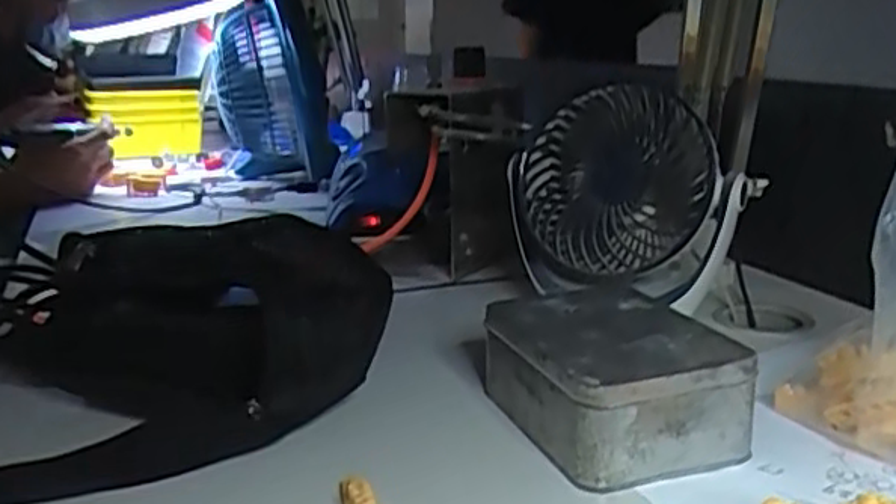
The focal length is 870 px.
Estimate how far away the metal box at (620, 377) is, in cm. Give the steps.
Endpoints: (483, 380), (756, 380)
Actual size ≈ 13.6 cm
Apparent size = 756 - 483 = 273 px
Depth = focal length · actual size / apparent size = 870 · 13.6 / 273 = 43.3 cm
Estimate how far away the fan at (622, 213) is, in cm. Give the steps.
Endpoints: (508, 185), (769, 185)
Actual size ≈ 17.2 cm
Apparent size = 769 - 508 = 261 px
Depth = focal length · actual size / apparent size = 870 · 17.2 / 261 = 57.3 cm
